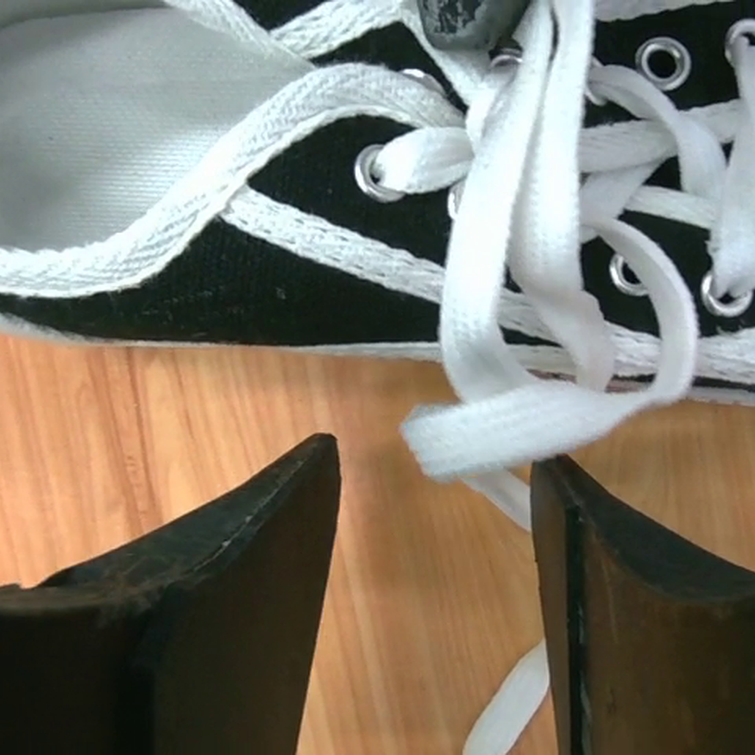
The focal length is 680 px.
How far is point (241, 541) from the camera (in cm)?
9.1
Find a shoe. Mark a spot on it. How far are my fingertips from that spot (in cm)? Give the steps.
Where the fingertips would meet: pixel (431, 455), depth ≈ 14.9 cm
Shoe: pixel (203, 172), depth ≈ 9.0 cm
Forward = object depth - fingertip depth = 9.0 - 14.9 = -5.9 cm
Right of the fingertips ≈ -2.8 cm
Down from the fingertips ≈ -4.5 cm
Total distance = √(forward² + right² + down²) = √((-5.9)² + (-2.8)² + (-4.5)²) = 7.9 cm
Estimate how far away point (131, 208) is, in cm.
13.6
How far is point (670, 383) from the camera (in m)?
0.10
